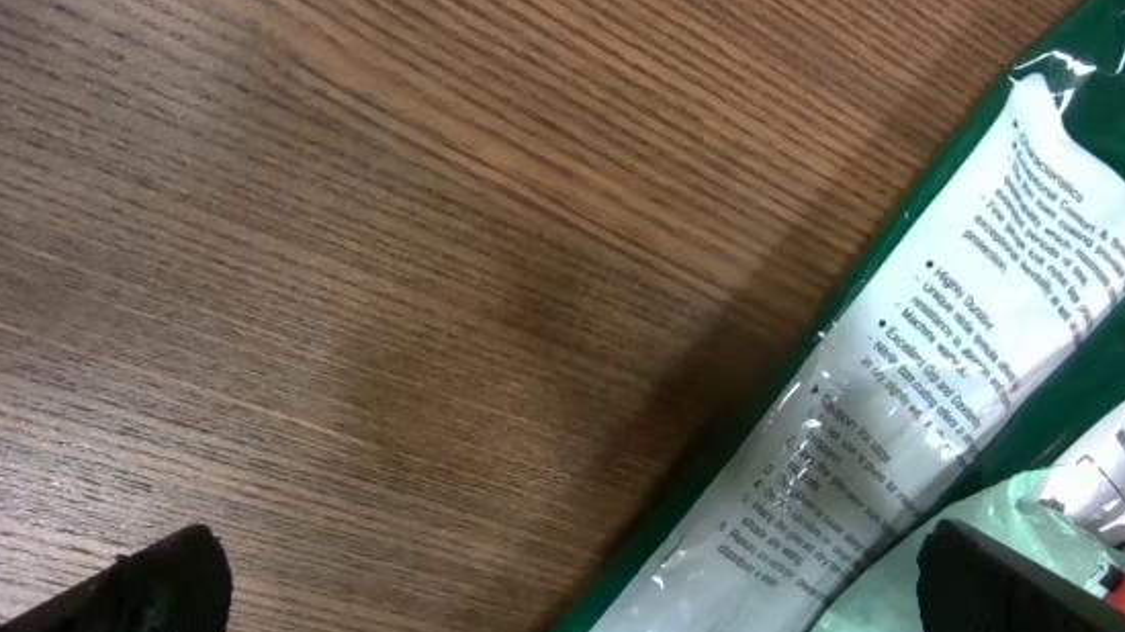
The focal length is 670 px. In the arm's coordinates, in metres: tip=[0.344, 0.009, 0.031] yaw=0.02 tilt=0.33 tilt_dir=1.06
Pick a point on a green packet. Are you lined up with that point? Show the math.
Green packet: pixel (1029, 289)
Going straight down, the gripper lands at: (536, 456)
Gap right in the picture ≈ 0.101 m
Gap up in the picture ≈ 0.036 m
Picture right, in the arm's axes = (cos(yaw), sin(yaw)) = (cos(0.02), sin(0.02)) = (1.000, 0.020)
Picture up, in the arm's axes = (-sin(yaw), cos(yaw)) = (-0.020, 1.000)
Move = gap right × picture right + gap up × picture up = 0.101 × (1.000, 0.020) + 0.036 × (-0.020, 1.000) = (0.100, 0.038) m
Goal = tip + move = (0.344, 0.009) + (0.100, 0.038) = (0.444, 0.047) m
Length of the move = √(0.100² + 0.038²) = 0.107 m
Lined up (within 0.02 m)? 0.107 ≥ 0.02, so no
